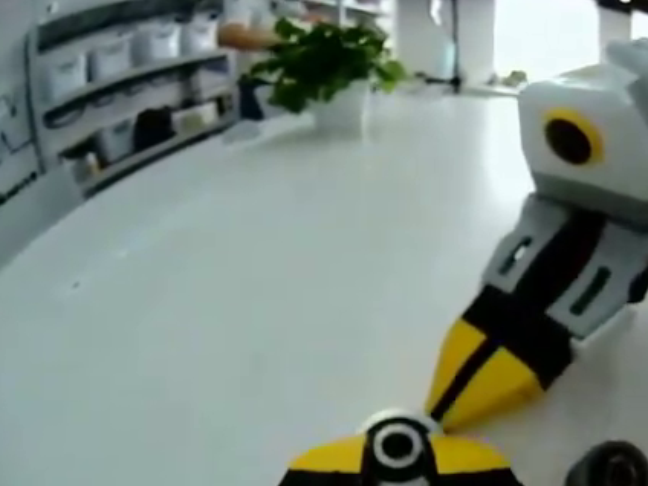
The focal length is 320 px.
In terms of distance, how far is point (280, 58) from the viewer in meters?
0.657

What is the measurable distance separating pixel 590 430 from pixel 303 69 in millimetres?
748

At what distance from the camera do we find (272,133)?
0.902 meters

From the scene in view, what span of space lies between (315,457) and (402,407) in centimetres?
7.3

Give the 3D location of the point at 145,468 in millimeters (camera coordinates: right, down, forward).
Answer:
(-107, 114, 127)

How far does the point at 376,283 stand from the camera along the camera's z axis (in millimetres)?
231

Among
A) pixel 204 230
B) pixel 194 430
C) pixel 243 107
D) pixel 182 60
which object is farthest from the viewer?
pixel 182 60

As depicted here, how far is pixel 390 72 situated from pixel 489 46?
474.0 cm

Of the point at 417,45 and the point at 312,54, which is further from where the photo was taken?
the point at 417,45

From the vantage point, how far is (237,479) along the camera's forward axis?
12.0 centimetres

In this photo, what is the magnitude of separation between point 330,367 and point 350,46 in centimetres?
66.1

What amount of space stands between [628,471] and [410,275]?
19.2 centimetres

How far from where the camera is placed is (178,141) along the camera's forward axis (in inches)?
77.28

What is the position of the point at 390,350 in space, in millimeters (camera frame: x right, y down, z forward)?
(37, 61, 175)

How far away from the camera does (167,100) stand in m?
2.212

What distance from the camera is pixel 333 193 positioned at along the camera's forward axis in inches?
15.72

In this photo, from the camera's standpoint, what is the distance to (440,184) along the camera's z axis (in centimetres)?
38.4

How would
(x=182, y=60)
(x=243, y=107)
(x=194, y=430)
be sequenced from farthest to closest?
1. (x=182, y=60)
2. (x=243, y=107)
3. (x=194, y=430)

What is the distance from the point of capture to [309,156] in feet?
1.916

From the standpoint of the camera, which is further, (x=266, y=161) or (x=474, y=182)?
(x=266, y=161)

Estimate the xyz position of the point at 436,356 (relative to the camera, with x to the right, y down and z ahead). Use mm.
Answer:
(61, 63, 164)

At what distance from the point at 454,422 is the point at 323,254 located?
0.186 metres

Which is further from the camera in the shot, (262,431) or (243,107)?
(243,107)
